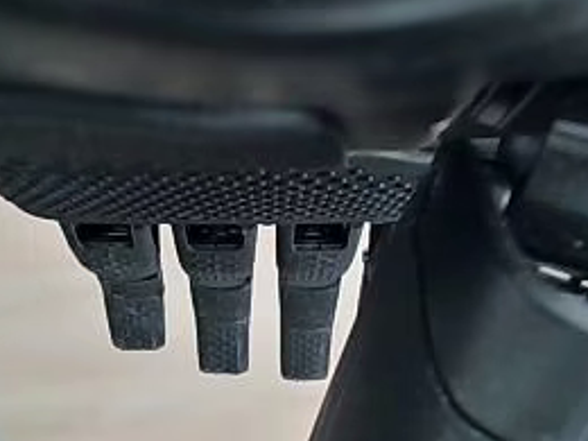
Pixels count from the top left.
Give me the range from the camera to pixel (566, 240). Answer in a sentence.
From the lens, pixel (566, 240) is about 6 cm away.

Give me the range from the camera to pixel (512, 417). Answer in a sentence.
From the lens, pixel (512, 417) is about 5 cm away.

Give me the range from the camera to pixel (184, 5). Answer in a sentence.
From the lens, pixel (184, 5) is about 5 cm away.

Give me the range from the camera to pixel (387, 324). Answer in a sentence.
From the lens, pixel (387, 324) is about 6 cm away.

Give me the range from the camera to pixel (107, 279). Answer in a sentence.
From the lens, pixel (107, 279) is about 15 cm away.

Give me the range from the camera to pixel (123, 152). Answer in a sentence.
From the lens, pixel (123, 152) is about 6 cm away.

